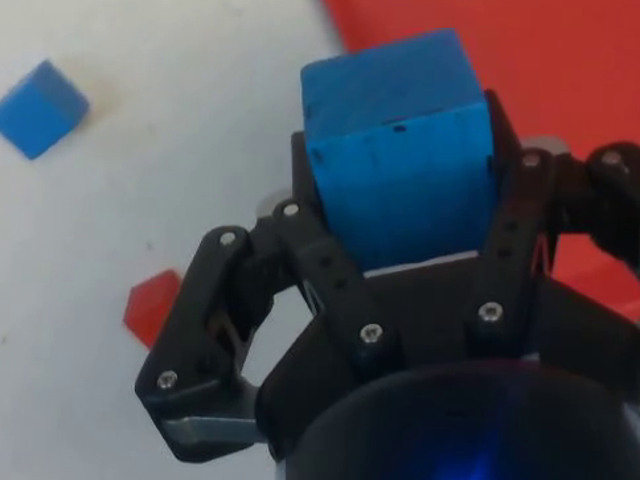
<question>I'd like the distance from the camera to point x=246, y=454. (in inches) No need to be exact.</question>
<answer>That's 21 in.</answer>
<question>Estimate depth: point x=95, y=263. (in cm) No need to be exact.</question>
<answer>The depth is 44 cm.</answer>
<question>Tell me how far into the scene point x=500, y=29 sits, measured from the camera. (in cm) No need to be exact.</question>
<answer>Somewhere near 37 cm.</answer>
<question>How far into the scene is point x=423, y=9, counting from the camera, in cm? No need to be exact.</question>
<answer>The camera is 37 cm from point x=423, y=9.</answer>
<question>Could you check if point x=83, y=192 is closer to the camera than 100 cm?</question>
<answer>Yes</answer>
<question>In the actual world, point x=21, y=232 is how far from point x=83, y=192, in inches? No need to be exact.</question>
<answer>About 2 in, straight-line.</answer>
